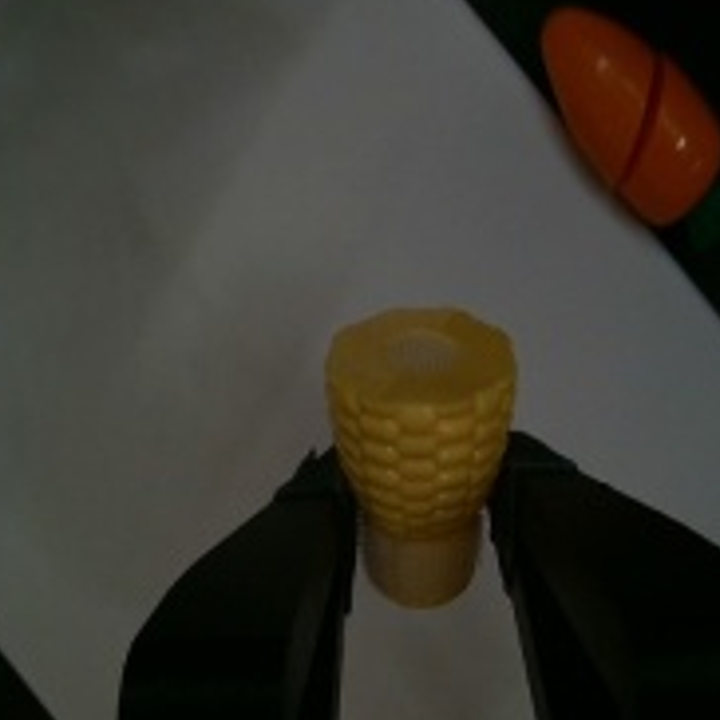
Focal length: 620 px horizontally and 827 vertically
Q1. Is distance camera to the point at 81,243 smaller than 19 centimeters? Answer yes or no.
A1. No

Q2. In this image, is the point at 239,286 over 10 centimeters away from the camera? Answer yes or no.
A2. Yes

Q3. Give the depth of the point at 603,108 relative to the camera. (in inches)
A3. It's about 8.3 inches away.

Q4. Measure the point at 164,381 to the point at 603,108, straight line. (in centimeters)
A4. Roughly 18.4 centimeters in a straight line.

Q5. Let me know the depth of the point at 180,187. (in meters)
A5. 0.260 meters from the camera.

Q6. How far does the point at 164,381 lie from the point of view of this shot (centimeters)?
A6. Maybe 25.7 centimeters.

